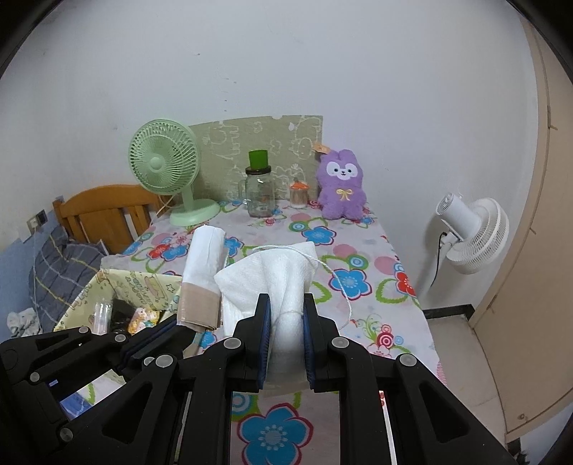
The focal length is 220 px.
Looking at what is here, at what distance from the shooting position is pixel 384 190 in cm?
68.8

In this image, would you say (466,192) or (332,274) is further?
(466,192)

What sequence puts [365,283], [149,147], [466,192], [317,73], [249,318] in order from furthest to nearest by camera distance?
1. [466,192]
2. [317,73]
3. [149,147]
4. [365,283]
5. [249,318]

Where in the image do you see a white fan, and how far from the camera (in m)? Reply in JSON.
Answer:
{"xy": [472, 233], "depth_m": 0.518}

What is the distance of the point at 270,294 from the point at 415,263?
92.9 cm

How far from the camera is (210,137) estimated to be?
0.637 m

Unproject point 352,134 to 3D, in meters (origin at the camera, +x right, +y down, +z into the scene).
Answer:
(0.211, -0.345, 0.601)

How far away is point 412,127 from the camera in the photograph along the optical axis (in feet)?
1.825

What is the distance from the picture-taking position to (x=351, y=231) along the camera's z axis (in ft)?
1.777

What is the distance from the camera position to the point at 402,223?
0.746 meters

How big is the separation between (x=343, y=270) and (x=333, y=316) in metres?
0.118

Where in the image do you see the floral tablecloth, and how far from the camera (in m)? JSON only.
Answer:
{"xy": [351, 282], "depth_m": 0.390}

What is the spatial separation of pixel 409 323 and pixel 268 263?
29.6cm

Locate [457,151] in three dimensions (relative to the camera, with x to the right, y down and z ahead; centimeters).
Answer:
(63.2, -34.1, 56.5)

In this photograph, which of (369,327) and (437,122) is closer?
(369,327)

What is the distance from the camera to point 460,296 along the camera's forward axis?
947 millimetres

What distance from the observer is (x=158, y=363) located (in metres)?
0.061

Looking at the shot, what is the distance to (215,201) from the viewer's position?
698mm

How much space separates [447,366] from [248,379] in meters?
1.274
